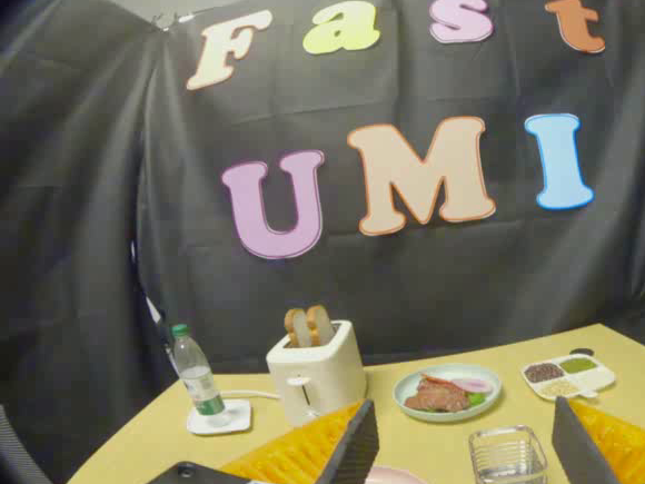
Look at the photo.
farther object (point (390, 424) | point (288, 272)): point (288, 272)
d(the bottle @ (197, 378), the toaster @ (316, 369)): 25.0cm
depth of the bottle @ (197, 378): 61.0cm
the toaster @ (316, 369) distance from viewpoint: 54.3cm
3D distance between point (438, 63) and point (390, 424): 95.8cm
